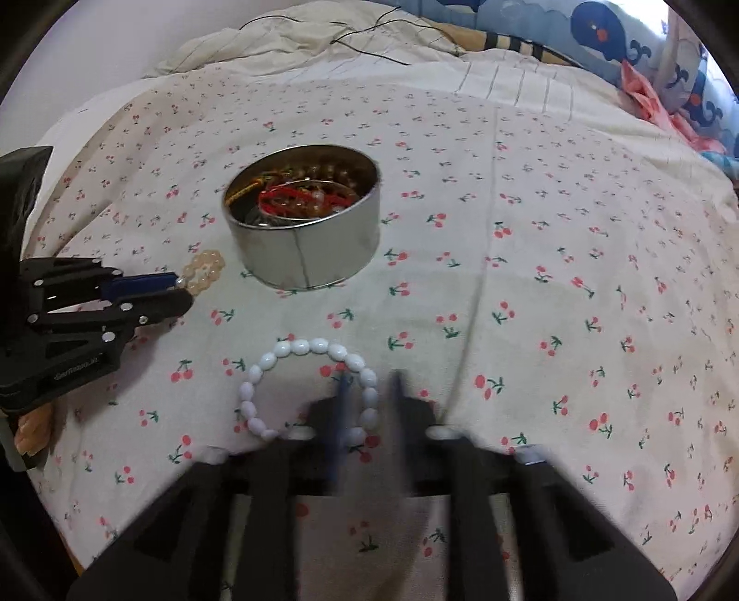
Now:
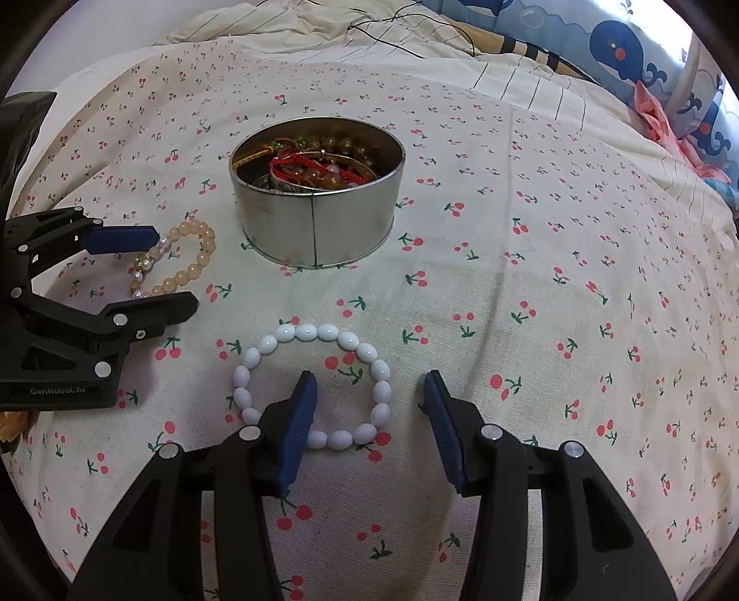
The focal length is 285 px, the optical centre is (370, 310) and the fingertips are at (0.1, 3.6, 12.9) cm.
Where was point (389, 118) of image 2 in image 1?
[374, 133]
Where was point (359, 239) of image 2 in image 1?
[347, 258]
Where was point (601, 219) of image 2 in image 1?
[589, 211]
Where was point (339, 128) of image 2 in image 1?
[322, 153]
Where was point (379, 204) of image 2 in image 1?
[361, 225]
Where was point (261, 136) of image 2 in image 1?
[250, 170]
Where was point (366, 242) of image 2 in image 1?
[354, 260]
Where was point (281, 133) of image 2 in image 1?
[268, 166]
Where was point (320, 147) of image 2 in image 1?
[305, 175]
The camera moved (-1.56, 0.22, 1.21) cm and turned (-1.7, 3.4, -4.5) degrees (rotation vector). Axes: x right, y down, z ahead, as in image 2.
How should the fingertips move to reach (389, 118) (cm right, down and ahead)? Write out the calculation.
In image 1: (374, 133)
Lens distortion: large, but it mostly cancels out here
With the camera's turn undone = (374, 133) rotated by (1.7, -3.4, 4.5) degrees = (371, 121)
Disparity in x = 371 − 389 = -18 px
Pixels from centre = 371 − 370 = 1 px
Depth = (focal length × move right − pixels from centre × move ahead) ÷ disparity = (285 × (-1.56) − 1 × 1.21) ÷ (-18) = (-444.6 − 1.21) ÷ (-18) = -445.81 ÷ (-18) = 24.8 cm
Right of the camera ≈ 1.9 cm
Down from the camera ≈ -20.1 cm
Offset = (right, down, depth) − fingertips = (1.9, -20.1, 24.8) − (0.1, 3.6, 12.9) = (1.8, -23.7, 11.9) cm
Would the fingertips close on that exact spot? no
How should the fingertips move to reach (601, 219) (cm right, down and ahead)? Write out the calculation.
In image 1: (589, 211)
Lens distortion: too large to triangulate
Depth ≈ 18.2 cm
Right of the camera ≈ 20.5 cm
Down from the camera ≈ -8.1 cm
Offset = (right, down, depth) − fingertips = (20.5, -8.1, 18.2) − (0.1, 3.6, 12.9) = (20.4, -11.7, 5.3) cm
Would the fingertips close on that exact spot? no
